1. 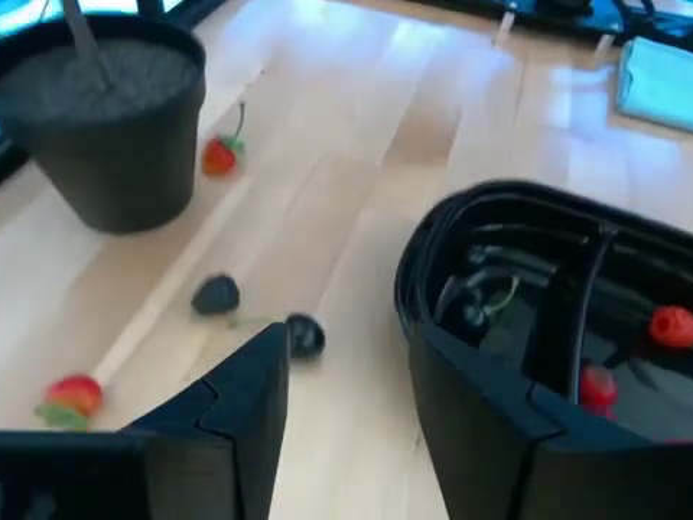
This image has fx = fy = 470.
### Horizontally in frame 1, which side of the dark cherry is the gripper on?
right

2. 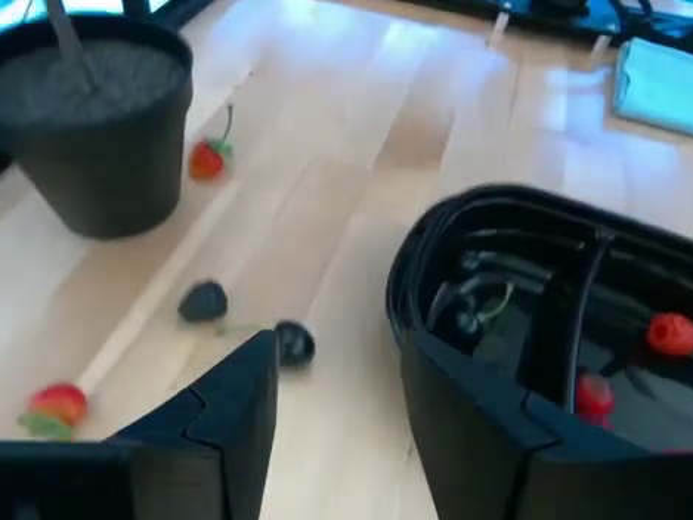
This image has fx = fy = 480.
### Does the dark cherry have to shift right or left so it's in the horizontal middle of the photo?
right

